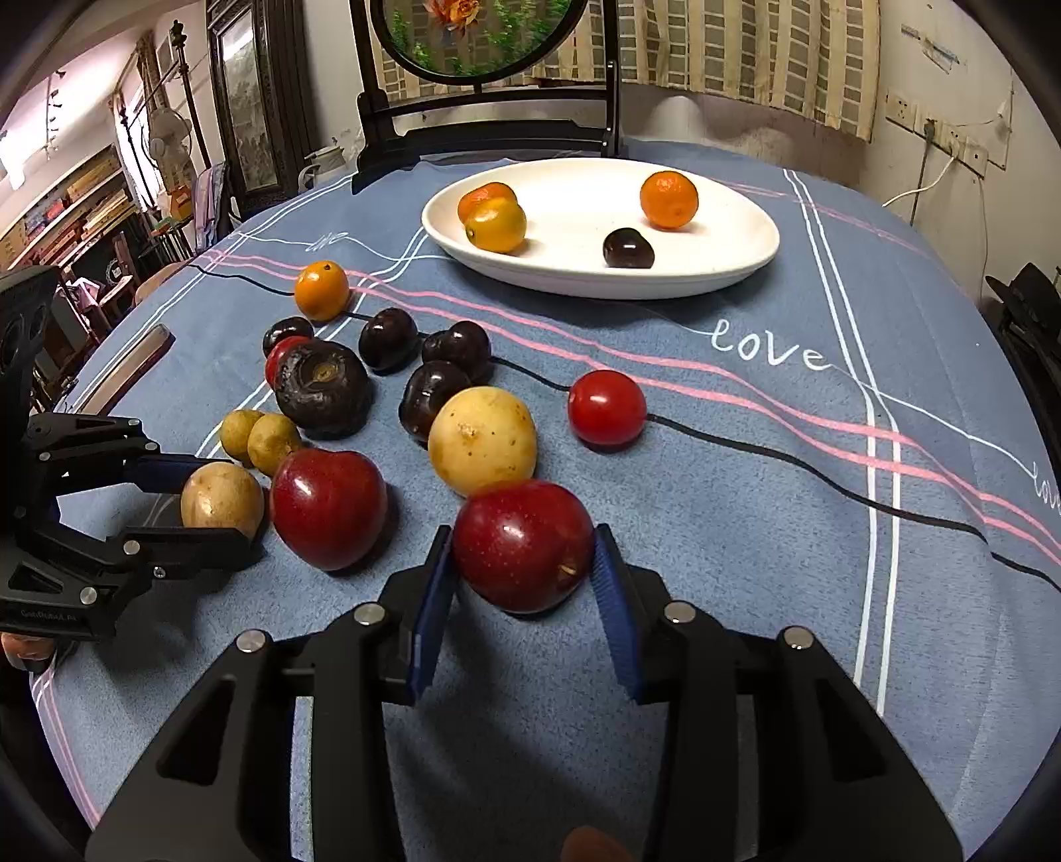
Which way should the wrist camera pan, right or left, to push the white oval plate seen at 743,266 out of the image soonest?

left

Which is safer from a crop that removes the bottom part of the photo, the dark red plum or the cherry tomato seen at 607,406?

the cherry tomato

